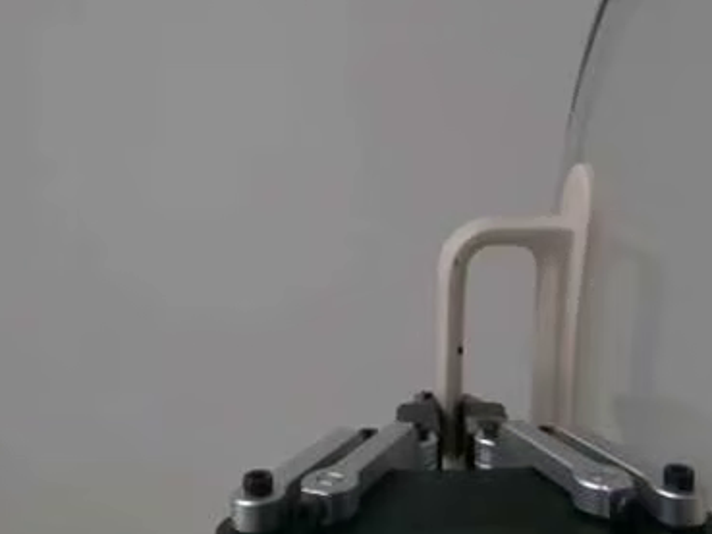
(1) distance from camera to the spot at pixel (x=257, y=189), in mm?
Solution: around 586 mm
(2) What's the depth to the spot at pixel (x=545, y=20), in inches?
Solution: around 19.9 in
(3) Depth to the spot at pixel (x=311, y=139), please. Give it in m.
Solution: around 0.567 m
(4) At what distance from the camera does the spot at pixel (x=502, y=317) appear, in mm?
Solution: around 568 mm
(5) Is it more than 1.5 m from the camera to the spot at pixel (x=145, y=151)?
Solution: nope
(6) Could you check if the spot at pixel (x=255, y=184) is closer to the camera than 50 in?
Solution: yep
